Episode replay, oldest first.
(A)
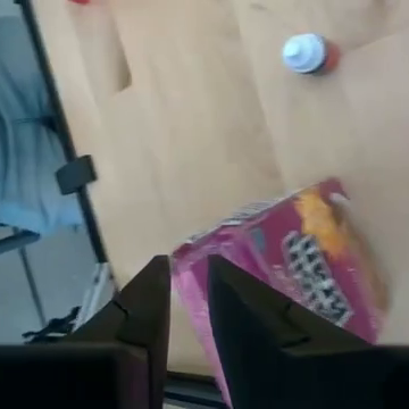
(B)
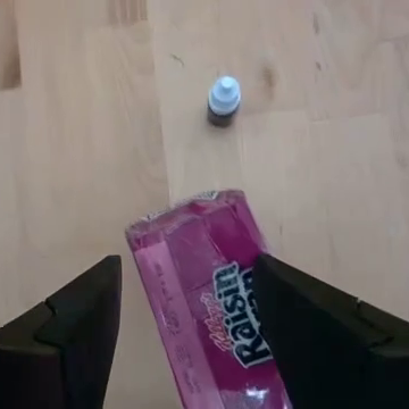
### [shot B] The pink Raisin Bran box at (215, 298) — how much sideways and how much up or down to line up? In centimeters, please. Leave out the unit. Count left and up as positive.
(-0.9, -1.1)

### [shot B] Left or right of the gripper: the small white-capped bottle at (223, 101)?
right

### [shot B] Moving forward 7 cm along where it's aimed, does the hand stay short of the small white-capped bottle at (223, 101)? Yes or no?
yes

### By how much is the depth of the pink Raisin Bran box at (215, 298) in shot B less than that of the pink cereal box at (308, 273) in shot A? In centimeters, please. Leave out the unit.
3.5

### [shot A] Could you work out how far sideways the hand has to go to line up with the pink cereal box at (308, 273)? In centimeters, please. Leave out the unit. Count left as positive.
-5.3

